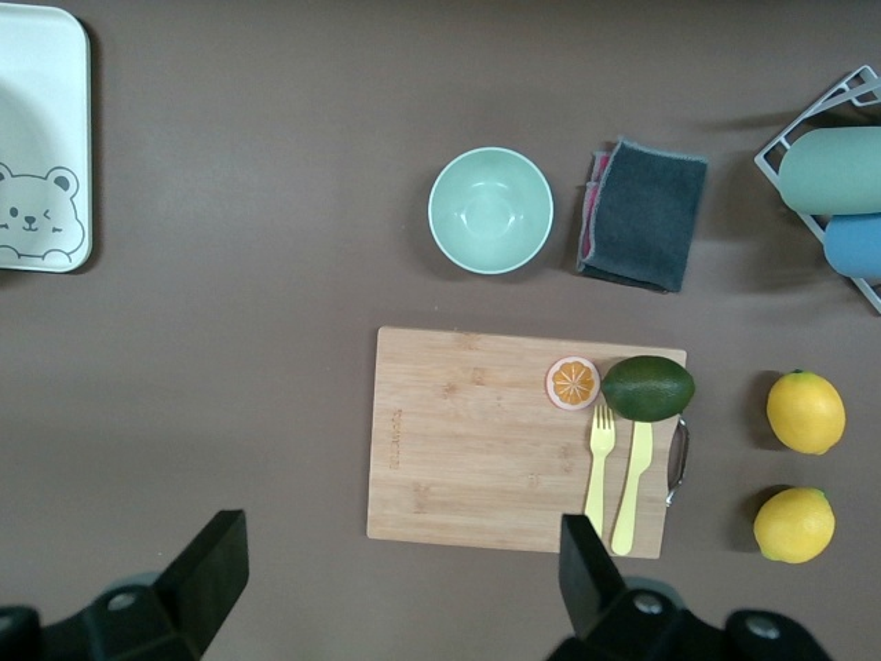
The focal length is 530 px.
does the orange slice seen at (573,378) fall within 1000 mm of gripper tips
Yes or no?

yes

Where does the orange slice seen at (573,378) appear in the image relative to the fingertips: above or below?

above

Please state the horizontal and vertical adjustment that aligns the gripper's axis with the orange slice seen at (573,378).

152 mm to the right; 35 mm down

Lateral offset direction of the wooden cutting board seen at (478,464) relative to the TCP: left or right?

right

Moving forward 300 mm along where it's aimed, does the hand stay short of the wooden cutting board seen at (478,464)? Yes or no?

yes

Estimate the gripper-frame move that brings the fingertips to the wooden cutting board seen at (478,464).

52 mm to the right; 133 mm down; 408 mm forward

